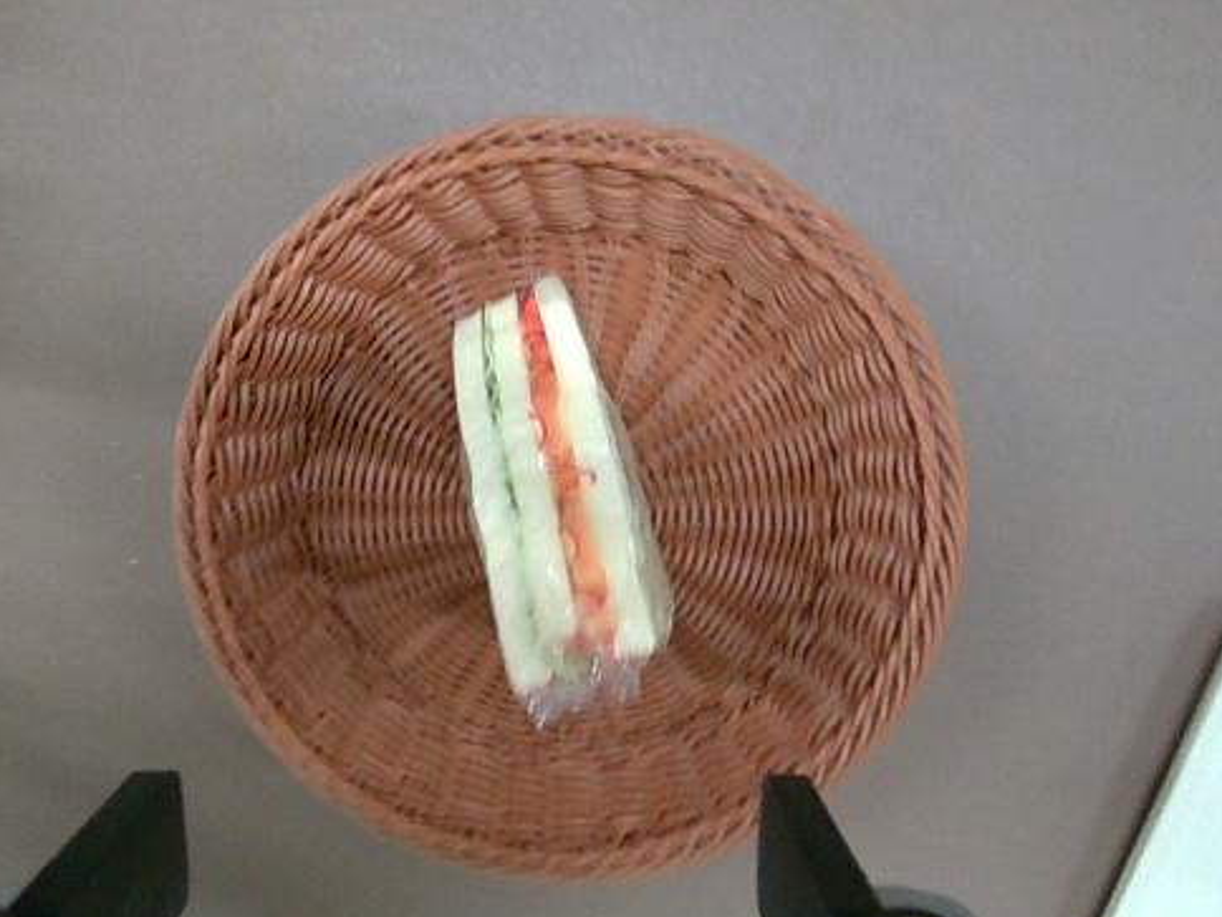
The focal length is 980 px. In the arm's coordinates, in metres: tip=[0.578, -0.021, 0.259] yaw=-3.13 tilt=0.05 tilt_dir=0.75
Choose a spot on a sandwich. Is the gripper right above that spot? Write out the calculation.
Sandwich: pixel (559, 501)
Where the gripper would land: (527, 554)
Offset right in the image ≈ 0.009 m
Offset up in the image ≈ 0.014 m
Image right, in the arm's axes = (cos(yaw), sin(yaw)) = (cos(-3.13), sin(-3.13)) = (-1.000, -0.012)
Image up, in the arm's axes = (-sin(yaw), cos(yaw)) = (0.012, -1.000)
Move = offset right * image right + offset up * image up = 0.009 * (-1.000, -0.012) + 0.014 * (0.012, -1.000) = (-0.009, -0.014) m
Goal = tip + move = (0.578, -0.021) + (-0.009, -0.014) = (0.569, -0.035) m
Distance to move = sqrt((-0.009)^2 + (-0.014)^2) = 0.017 m
Lined up (within 0.02 m)? 0.017 < 0.02, so yes
